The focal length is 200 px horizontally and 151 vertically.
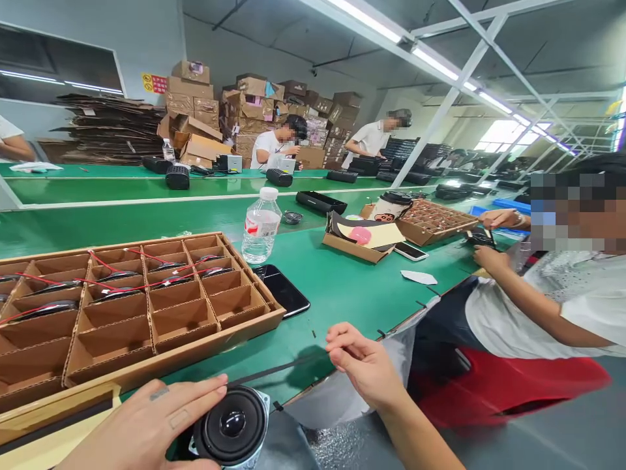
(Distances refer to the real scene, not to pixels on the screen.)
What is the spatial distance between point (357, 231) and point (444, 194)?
1.46 meters

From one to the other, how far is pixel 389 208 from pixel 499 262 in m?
0.34

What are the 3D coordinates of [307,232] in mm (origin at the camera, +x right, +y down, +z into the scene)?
(-22, -11, 656)

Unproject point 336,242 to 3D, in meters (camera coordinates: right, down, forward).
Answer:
(0.060, 0.026, 0.577)

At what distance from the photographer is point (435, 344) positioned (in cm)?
81.1

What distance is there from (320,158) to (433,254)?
4391 mm

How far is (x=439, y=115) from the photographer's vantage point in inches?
55.48

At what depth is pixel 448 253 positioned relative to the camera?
0.79 meters

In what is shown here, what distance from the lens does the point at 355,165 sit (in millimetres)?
2056

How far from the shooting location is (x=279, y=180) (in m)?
1.13

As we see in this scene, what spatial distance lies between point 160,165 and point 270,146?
1.06 meters

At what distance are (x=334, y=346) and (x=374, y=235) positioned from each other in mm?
450

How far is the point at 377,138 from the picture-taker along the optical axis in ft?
7.48

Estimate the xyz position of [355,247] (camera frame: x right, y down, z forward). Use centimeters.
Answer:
(10.5, 4.3, 56.5)

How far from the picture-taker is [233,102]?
117.36 inches

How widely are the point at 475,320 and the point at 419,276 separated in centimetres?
34.9

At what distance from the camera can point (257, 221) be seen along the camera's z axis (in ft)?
1.21

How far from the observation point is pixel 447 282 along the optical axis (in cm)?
59.0
